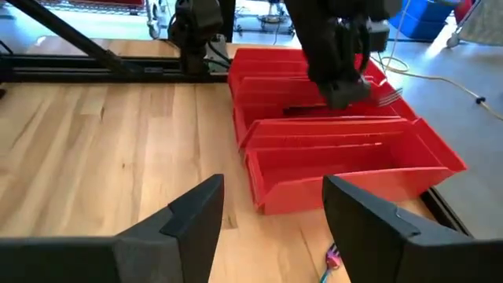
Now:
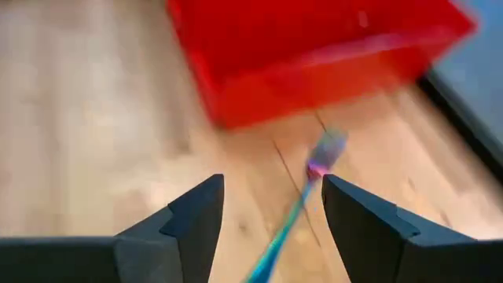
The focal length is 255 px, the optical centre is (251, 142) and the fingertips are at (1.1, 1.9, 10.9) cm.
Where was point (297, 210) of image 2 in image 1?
out of view
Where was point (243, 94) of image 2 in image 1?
[286, 193]
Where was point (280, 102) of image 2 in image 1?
[311, 200]
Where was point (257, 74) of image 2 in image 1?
[298, 179]
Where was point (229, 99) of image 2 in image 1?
[276, 195]
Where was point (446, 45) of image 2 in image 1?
[442, 177]
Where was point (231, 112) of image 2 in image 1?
[273, 203]
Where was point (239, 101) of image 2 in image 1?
[282, 196]
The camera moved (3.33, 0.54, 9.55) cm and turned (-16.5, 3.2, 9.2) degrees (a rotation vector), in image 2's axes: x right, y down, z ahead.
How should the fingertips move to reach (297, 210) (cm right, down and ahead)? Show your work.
Match in image 1: out of view, so can't triangulate
Estimated depth ≈ 24.9 cm
Right of the camera = (x - centre x) * depth / focal length = (297 - 251) * 24.9 / 255 = 4.5 cm
Down from the camera = (y - centre y) * depth / focal length = (210 - 142) * 24.9 / 255 = 6.6 cm
From the fingertips = (right, down, depth) - fingertips = (4.5, 6.6, 24.9) - (1.1, 1.9, 10.9) = (3.4, 4.7, 14.0) cm
Would closing now pinch that exact spot? no
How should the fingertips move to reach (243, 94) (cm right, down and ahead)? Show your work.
Match in image 1: (286, 193)
Lens distortion: small
Corrected for the turn = (286, 193) rotated by (16.5, -3.2, -9.2) degrees = (273, 114)
Parallax in x = 273 - 243 = 30 px
Pixels from centre = 273 - 251 = 22 px
Depth = (focal length * move right - pixels from centre * move ahead) / parallax = (255 * 3.33 - 22 * 9.55) / 30 = (849.15 - 210.1) / 30 = 639.05 / 30 = 21.3 cm
Right of the camera = (x - centre x) * depth / focal length = (243 - 251) * 21.3 / 255 = -0.7 cm
Down from the camera = (y - centre y) * depth / focal length = (94 - 142) * 21.3 / 255 = -4.0 cm
From the fingertips = (right, down, depth) - fingertips = (-0.7, -4.0, 21.3) - (1.1, 1.9, 10.9) = (-1.8, -5.9, 10.4) cm
Would closing now pinch that exact spot? no
